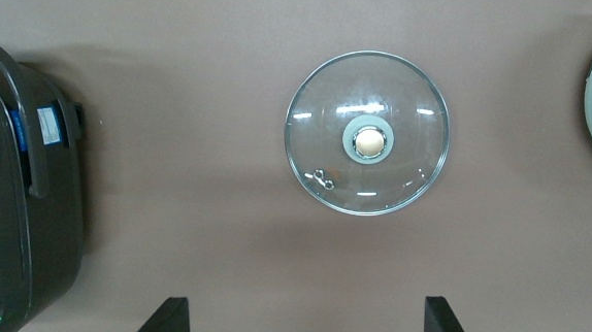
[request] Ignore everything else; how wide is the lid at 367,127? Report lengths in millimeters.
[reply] 239
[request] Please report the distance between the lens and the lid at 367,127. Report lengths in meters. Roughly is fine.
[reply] 0.56
